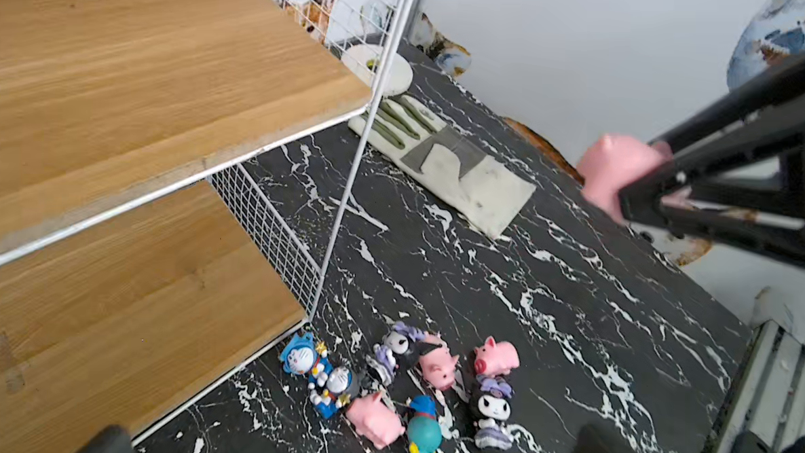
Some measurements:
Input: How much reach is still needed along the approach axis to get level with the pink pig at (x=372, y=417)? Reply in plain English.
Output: Measured along the approach axis, the fingertips are short of the pink pig at (x=372, y=417) by 19.5 cm.
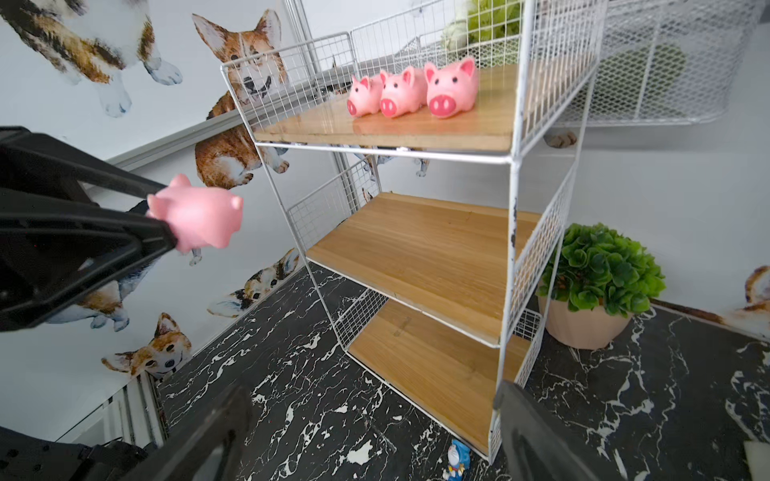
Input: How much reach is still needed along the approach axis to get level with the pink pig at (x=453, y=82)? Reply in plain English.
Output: Measured along the approach axis, the fingertips are short of the pink pig at (x=453, y=82) by 13.4 cm.
